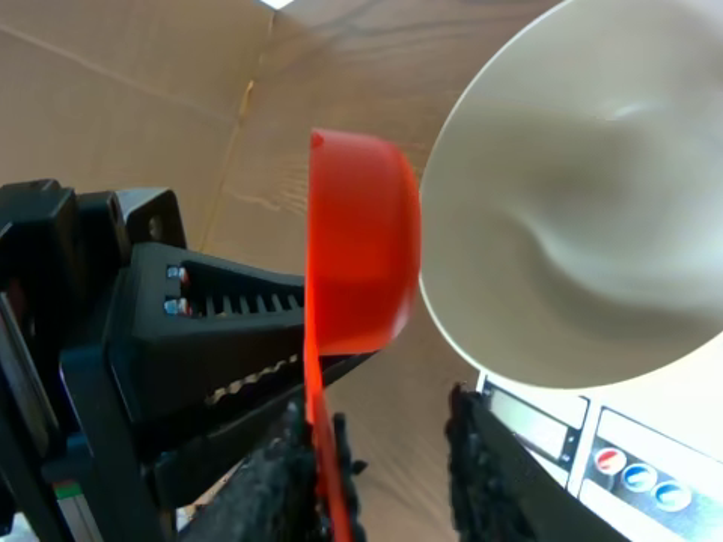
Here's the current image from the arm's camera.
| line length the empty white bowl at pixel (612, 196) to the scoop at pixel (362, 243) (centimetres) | 19.2 |
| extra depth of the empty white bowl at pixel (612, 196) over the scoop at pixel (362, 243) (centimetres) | 14.3 |
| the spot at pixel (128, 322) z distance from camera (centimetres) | 10.6 |
